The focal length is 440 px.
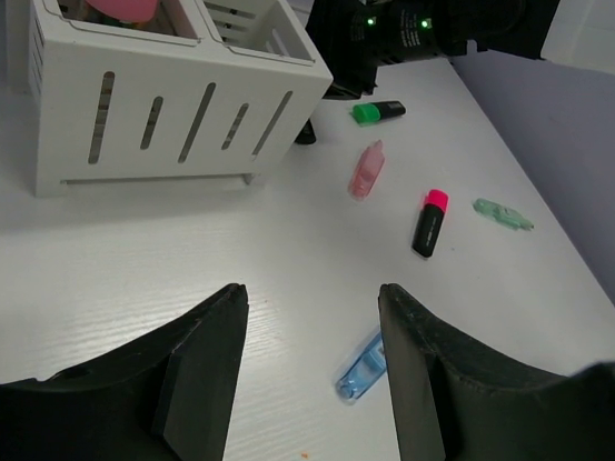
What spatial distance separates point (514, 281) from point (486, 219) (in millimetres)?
96

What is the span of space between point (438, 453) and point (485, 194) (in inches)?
24.01

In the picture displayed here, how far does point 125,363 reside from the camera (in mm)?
80

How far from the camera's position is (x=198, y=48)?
0.880 feet

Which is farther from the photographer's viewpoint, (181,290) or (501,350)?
(501,350)

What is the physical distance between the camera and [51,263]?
283 mm

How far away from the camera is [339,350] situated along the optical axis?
352 millimetres

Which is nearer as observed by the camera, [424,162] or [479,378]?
[479,378]

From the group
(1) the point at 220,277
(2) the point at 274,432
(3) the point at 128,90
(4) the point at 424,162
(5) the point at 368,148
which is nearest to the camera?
(3) the point at 128,90

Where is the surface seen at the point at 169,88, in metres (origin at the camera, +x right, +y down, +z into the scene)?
(-0.084, -0.087, 0.271)

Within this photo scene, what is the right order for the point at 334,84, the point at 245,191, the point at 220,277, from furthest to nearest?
the point at 334,84, the point at 245,191, the point at 220,277

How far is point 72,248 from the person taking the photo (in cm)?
29.6

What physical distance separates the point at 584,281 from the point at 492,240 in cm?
19.5

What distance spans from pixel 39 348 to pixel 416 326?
241 mm

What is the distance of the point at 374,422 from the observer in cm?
32.9

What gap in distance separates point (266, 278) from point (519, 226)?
430 millimetres

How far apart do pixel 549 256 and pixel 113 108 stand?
0.598 metres

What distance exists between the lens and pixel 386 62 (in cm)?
41.6

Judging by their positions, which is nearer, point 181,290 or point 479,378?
point 479,378

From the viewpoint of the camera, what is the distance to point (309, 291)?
0.371 m

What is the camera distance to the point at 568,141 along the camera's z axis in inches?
28.75

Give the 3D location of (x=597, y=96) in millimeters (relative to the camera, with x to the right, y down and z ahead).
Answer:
(476, -221, 691)

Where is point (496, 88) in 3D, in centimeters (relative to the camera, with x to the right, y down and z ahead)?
(36.8, -27.7, 83.3)
